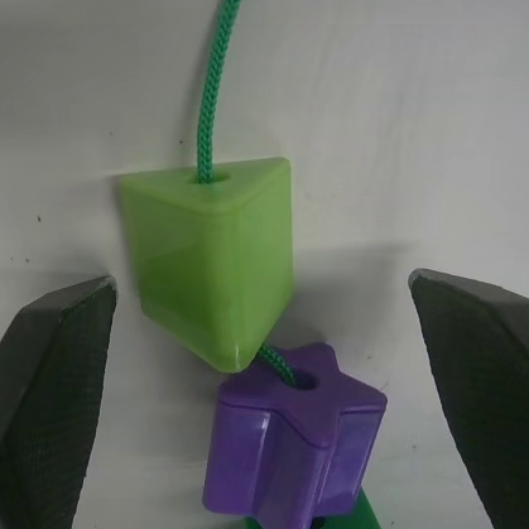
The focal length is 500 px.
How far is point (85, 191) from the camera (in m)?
0.097
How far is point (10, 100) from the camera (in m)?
0.089
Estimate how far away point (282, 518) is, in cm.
9.8
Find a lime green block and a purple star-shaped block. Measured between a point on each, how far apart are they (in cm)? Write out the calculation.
Lime green block: pixel (213, 253), depth ≈ 8.0 cm
Purple star-shaped block: pixel (302, 442), depth ≈ 9.2 cm
Gap across the image ≈ 3.9 cm
Depth gap = 9.2 - 8.0 = 1.2 cm
Straight-line distance = sqrt(gap across the image^2 + depth gap^2) = sqrt(3.9^2 + 1.2^2) = 4.1 cm
